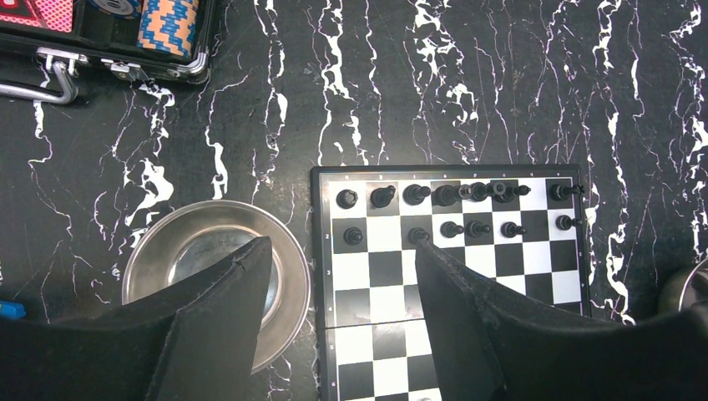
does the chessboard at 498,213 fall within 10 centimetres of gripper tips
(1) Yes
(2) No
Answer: 2
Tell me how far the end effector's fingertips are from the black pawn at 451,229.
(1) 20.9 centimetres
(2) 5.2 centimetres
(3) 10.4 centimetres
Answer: 1
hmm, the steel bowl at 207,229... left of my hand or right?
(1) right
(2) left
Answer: 2
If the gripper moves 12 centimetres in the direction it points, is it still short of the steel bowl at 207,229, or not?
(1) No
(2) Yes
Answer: 1
